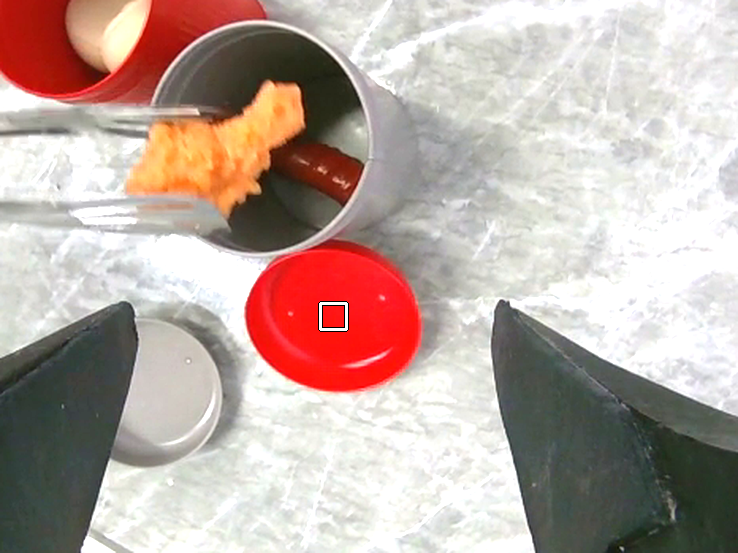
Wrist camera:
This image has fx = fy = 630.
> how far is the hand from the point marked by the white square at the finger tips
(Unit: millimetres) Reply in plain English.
About 270 mm from the point marked by the white square.
